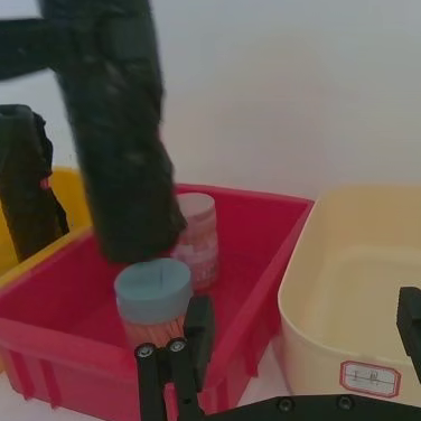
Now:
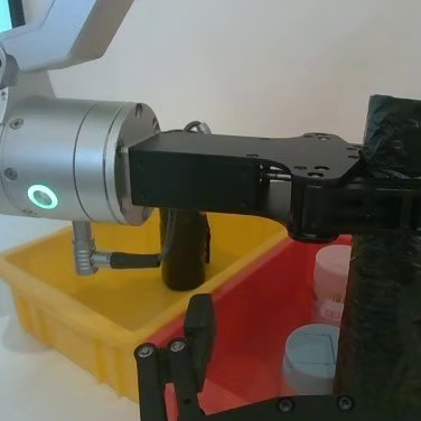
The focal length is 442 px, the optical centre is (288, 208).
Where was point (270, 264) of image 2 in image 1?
hidden
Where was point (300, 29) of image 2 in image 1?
out of view
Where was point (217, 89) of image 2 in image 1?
hidden
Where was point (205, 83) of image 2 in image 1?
hidden
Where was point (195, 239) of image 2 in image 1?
[41, 213]
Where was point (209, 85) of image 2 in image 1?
hidden
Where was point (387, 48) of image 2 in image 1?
[207, 2]
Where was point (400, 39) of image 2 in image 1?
out of view
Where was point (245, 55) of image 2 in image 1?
hidden
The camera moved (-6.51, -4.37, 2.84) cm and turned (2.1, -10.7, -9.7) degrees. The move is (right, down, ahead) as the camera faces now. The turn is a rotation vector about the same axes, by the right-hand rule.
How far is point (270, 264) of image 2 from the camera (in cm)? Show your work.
Same point in image 1: hidden, so can't triangulate
Depth ≈ 40.0 cm
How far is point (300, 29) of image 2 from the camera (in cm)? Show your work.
Same point in image 1: out of view, so can't triangulate
Depth ≈ 51.3 cm
